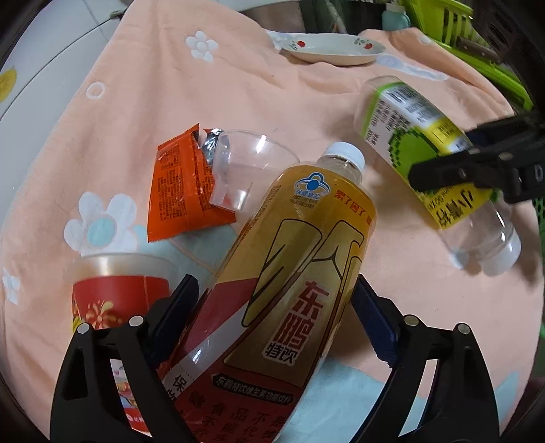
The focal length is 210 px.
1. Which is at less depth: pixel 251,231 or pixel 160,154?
pixel 251,231
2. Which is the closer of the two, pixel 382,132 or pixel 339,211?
pixel 339,211
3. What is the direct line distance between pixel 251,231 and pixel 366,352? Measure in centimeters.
10.5
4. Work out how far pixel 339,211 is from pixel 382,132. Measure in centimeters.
7.9
